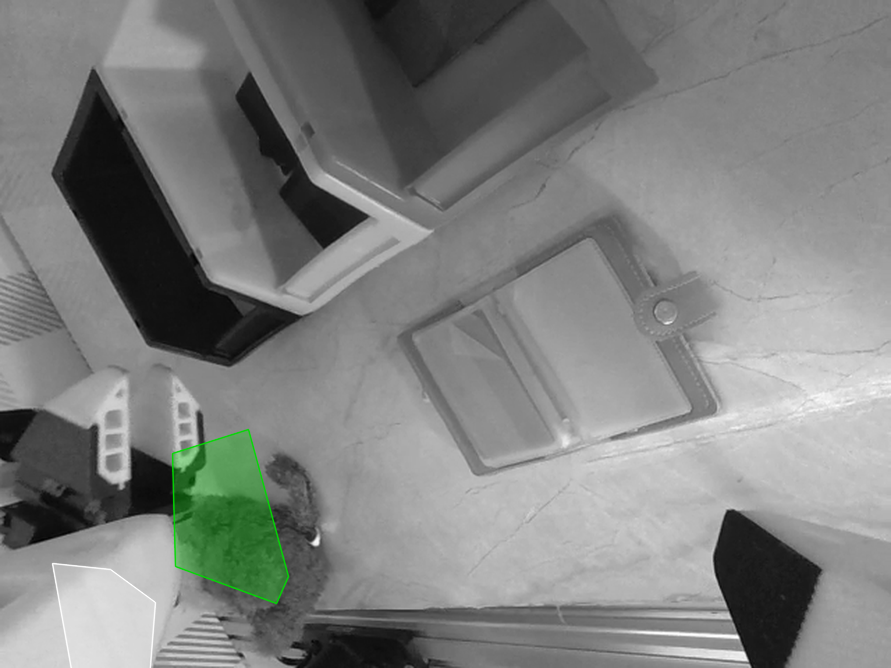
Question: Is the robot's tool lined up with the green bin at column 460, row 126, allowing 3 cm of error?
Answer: No

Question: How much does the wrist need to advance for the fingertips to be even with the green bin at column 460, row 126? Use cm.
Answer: The green bin at column 460, row 126: 21.9 cm.

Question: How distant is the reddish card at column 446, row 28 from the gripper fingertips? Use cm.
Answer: approx 24.3 cm

